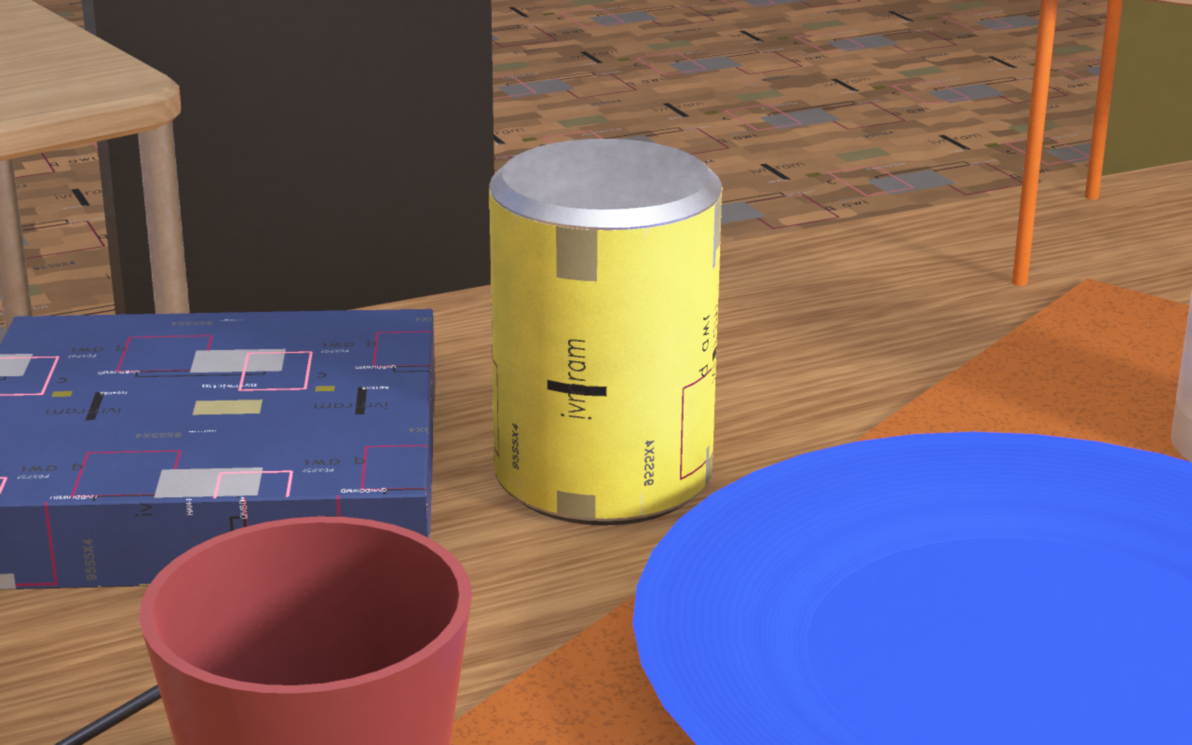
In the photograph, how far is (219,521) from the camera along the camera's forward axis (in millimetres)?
610

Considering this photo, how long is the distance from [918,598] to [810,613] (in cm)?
3.5

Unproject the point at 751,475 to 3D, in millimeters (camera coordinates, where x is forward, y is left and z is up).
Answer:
(648, -50, -33)

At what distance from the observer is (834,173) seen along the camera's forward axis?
9.085 feet

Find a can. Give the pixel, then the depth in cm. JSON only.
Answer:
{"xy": [604, 328], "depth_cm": 61.9}

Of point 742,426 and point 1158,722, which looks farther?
point 742,426

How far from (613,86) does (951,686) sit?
8.581ft

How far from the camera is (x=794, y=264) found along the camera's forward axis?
0.855 meters

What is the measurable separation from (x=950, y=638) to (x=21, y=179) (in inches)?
92.41

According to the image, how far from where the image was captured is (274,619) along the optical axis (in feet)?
1.641

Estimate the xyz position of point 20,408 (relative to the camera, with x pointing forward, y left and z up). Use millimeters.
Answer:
(661, 190, -12)

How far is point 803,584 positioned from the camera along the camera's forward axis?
606 mm

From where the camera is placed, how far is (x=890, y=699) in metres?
0.556

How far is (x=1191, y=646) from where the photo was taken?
1.905 feet

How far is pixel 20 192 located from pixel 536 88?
825 millimetres

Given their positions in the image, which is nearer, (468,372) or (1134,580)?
(1134,580)

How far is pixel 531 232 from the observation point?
2.015 ft

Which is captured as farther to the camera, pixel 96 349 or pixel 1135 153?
pixel 1135 153
